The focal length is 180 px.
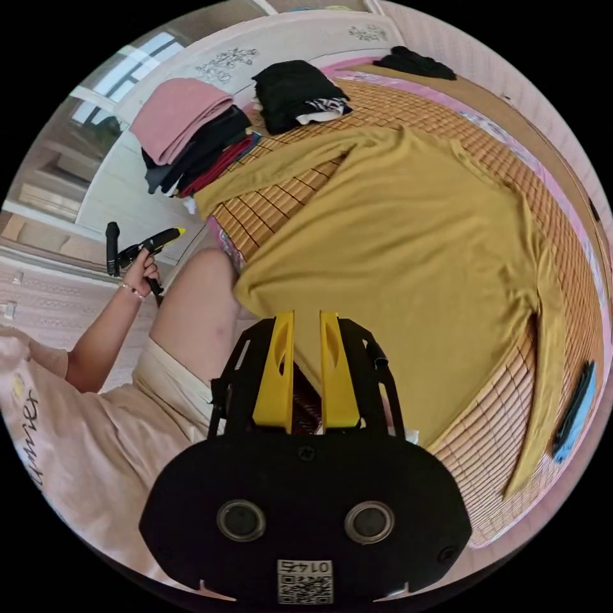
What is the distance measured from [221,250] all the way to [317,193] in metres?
0.26

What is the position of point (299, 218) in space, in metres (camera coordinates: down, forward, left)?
(-0.180, 0.313, 0.018)

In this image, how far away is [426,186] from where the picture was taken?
0.25m

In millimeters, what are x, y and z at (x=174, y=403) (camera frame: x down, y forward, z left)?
(157, 238, 233)

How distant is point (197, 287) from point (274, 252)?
6.95 inches

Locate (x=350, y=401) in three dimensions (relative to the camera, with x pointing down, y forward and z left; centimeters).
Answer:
(3.4, 6.3, -1.6)

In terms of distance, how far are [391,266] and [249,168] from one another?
0.46m

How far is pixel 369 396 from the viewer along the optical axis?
65 mm

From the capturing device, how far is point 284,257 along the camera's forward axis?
321 millimetres

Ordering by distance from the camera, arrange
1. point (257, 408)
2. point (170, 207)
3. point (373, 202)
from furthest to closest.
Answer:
1. point (170, 207)
2. point (373, 202)
3. point (257, 408)

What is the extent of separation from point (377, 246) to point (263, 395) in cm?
28.2

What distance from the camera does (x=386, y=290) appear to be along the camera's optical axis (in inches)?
10.26

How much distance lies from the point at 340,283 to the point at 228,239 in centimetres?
29.1

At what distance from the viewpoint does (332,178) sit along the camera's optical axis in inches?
11.95

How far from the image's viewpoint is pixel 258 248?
343mm

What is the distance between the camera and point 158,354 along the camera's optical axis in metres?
0.26

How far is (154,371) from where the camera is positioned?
244 millimetres

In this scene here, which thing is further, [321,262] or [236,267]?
[236,267]

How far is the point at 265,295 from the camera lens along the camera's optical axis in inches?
13.06

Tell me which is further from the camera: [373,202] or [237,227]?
[237,227]

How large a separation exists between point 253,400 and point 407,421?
0.908 feet

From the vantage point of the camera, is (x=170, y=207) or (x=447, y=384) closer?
(x=447, y=384)

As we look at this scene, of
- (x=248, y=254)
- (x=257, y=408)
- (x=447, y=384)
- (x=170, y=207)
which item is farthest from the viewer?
(x=170, y=207)
